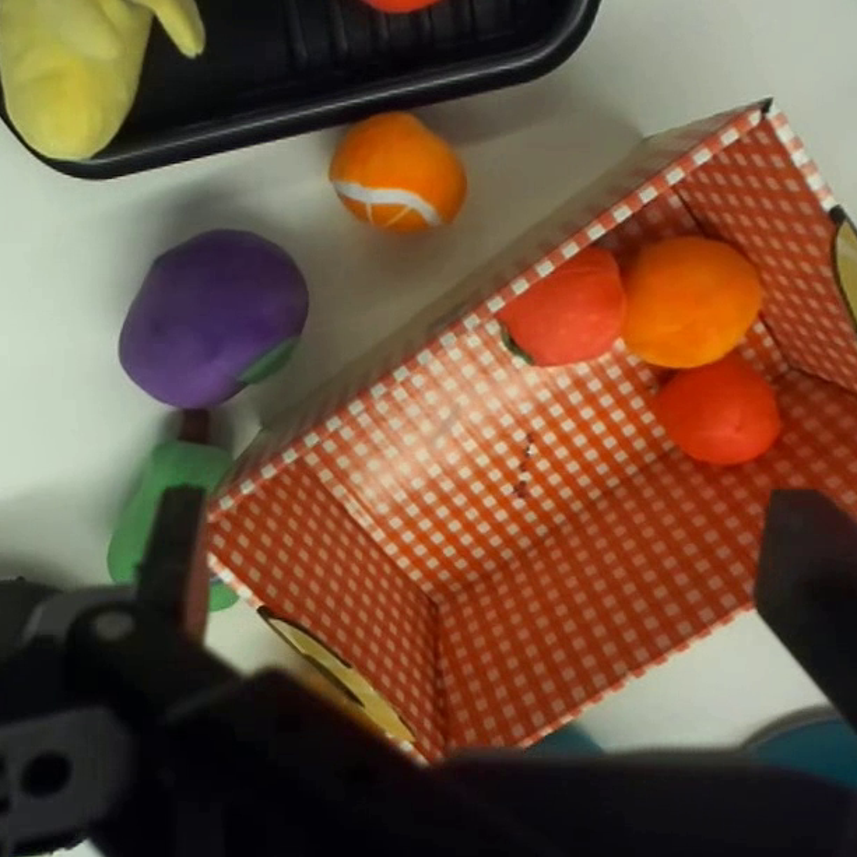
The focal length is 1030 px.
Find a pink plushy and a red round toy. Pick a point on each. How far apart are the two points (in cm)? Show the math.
Pink plushy: pixel (564, 305), depth: about 41.5 cm
Red round toy: pixel (716, 410), depth: about 43.8 cm
Gap in the image plane: about 8.3 cm
Depth gap = 43.8 - 41.5 = 2.3 cm
Total distance = sqrt(gap in the image plane^2 + depth gap^2) = sqrt(8.3^2 + 2.3^2) = 8.6 cm
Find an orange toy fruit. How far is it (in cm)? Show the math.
Position in the image: (692, 301)
Edges: (626, 304), (763, 300)
Span in the image = sqrt((763 - 626)^2 + (304 - 300)^2) = 137 px
True span: about 5.5 cm
Depth = focal length * true span / span in the image = 1030 * 5.5 / 137 = 41.4 cm
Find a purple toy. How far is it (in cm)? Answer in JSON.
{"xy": [213, 319], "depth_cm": 41.0}
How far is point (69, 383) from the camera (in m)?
0.489
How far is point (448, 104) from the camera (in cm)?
43.8
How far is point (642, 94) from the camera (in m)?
0.438
